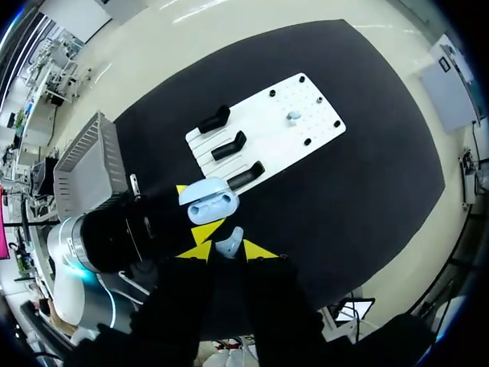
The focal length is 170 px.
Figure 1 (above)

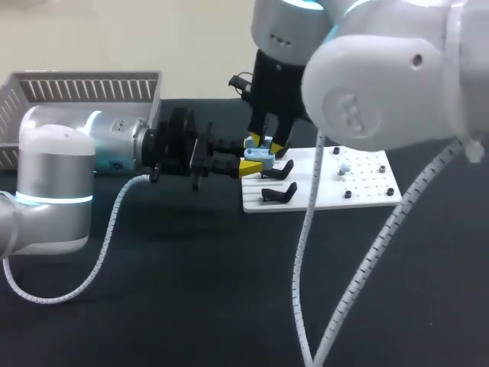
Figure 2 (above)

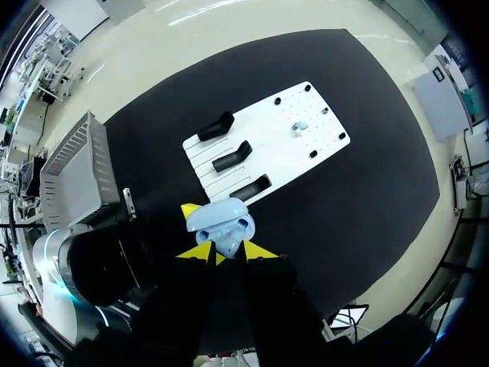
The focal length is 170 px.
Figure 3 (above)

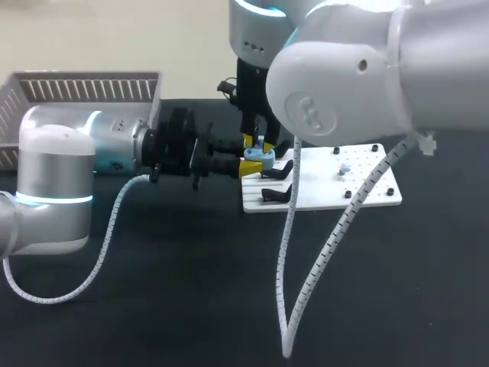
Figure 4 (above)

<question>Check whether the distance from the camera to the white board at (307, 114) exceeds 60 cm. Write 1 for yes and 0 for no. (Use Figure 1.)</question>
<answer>0</answer>
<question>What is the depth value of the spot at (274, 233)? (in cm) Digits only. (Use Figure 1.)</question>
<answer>29.9</answer>
